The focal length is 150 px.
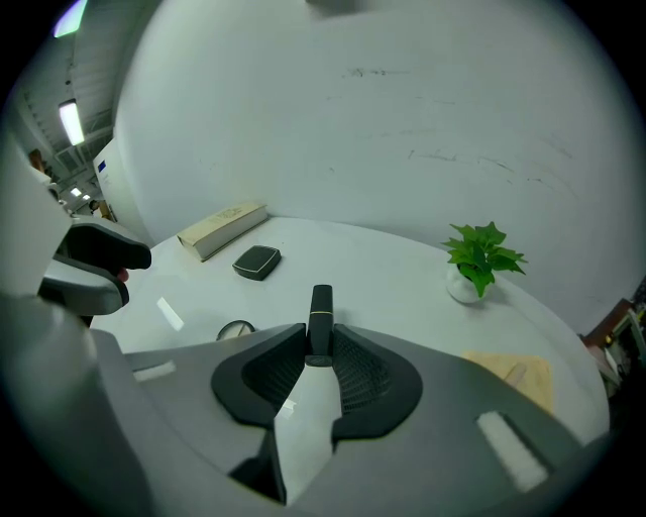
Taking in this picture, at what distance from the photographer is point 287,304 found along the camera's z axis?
0.195 metres

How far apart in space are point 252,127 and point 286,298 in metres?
0.410

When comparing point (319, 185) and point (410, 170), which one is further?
point (319, 185)

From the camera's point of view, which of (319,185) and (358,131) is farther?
(319,185)

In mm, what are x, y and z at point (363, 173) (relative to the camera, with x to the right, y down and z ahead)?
(83, -165, 282)

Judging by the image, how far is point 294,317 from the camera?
0.178 m

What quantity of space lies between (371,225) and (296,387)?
0.326 meters

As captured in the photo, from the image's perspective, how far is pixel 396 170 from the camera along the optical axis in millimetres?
255

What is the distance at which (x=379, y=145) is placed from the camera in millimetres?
241

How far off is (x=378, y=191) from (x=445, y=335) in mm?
276

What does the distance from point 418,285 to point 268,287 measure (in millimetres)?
223

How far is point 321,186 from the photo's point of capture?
0.333m

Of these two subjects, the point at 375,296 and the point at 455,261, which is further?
the point at 375,296

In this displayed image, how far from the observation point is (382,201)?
301mm

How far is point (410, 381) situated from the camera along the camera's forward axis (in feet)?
0.152

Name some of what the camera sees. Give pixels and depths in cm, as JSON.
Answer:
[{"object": "tube", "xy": [322, 306], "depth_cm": 12.3}]

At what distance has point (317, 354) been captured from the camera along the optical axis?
0.101 meters

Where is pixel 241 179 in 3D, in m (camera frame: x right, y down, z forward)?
(-0.248, -0.229, 0.404)
